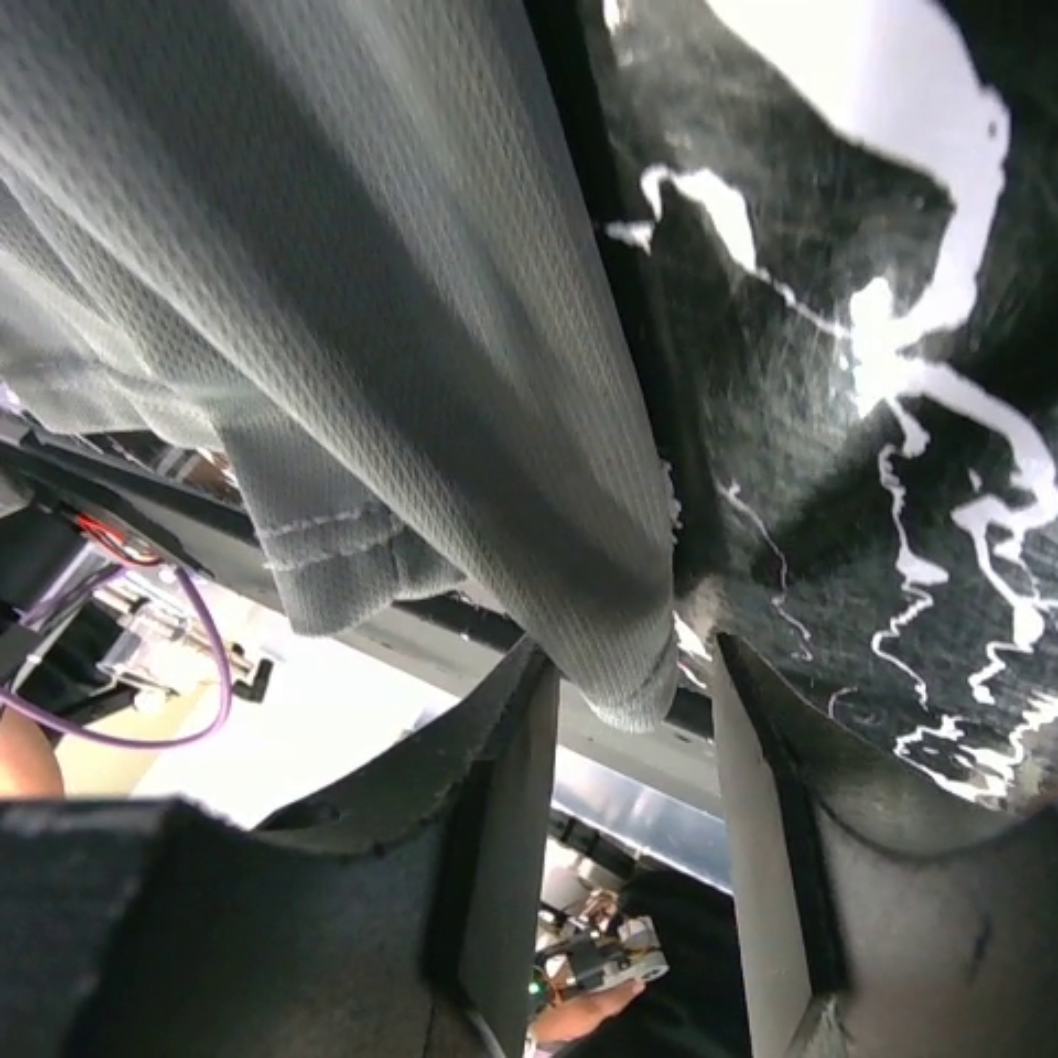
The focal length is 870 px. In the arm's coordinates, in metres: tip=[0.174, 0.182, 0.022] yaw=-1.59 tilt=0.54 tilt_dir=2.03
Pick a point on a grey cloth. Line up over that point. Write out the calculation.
Grey cloth: at (278, 232)
Going straight down, the gripper lands at: (633, 650)
Error right in the image ≈ -0.034 m
Error up in the image ≈ 0.083 m
Image right, in the arm's axes = (cos(yaw), sin(yaw)) = (cos(-1.59), sin(-1.59)) = (-0.019, -1.000)
Image up, in the arm's axes = (-sin(yaw), cos(yaw)) = (1.000, -0.019)
Move = error right × image right + error up × image up = -0.034 × (-0.019, -1.000) + 0.083 × (1.000, -0.019) = (0.084, 0.032) m
New position = tip + move = (0.174, 0.182) + (0.084, 0.032) = (0.258, 0.214) m
Distance to move = √(0.084² + 0.032²) = 0.090 m
Lined up before the move (within 0.02 m)? 0.090 ≥ 0.02, so no
